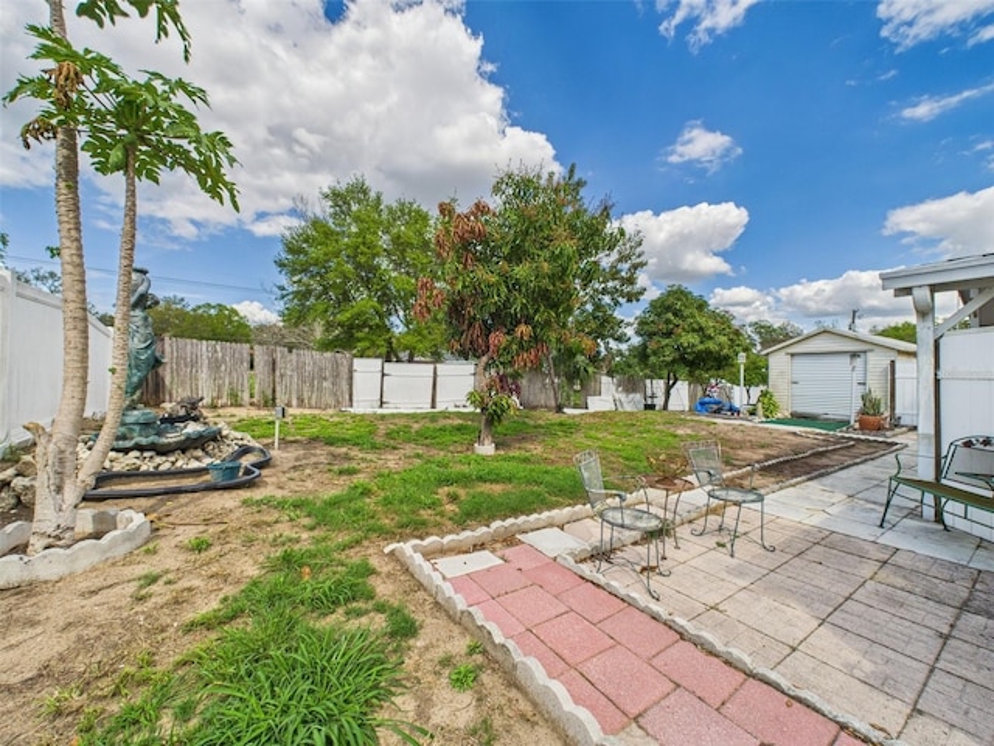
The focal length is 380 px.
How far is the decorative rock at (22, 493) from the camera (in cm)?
351.8
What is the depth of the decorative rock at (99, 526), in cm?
310.7
